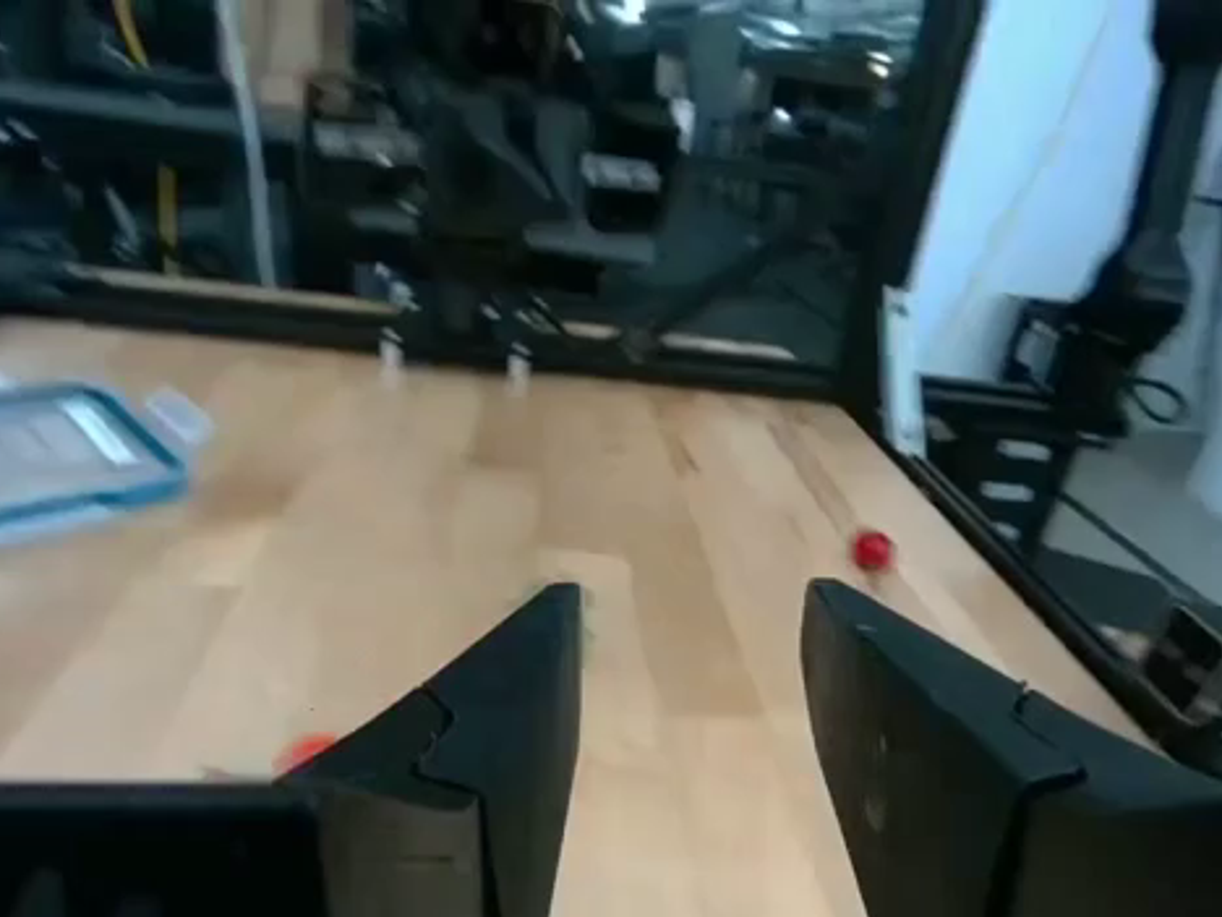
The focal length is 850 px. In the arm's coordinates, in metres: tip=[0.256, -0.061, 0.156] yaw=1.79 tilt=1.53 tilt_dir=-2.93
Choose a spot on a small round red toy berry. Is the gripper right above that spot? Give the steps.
Small round red toy berry: pixel (876, 549)
Going straight down, the gripper lands: below the image
Error right in the image ≈ 0.169 m
Error up in the image ≈ 0.348 m
Image right, in the arm's axes = (cos(yaw), sin(yaw)) = (cos(1.79), sin(1.79)) = (-0.217, 0.976)
Image up, in the arm's axes = (-sin(yaw), cos(yaw)) = (-0.976, -0.217)
Move = error right · image right + error up · image up = 0.169 · (-0.217, 0.976) + 0.348 · (-0.976, -0.217) = (-0.376, 0.089) m
New position = tip + move = (0.256, -0.061) + (-0.376, 0.089) = (-0.120, 0.028) m
Length of the move = √((-0.376)² + 0.089²) = 0.386 m
Lined up (within 0.02 m)? 0.386 ≥ 0.02, so no
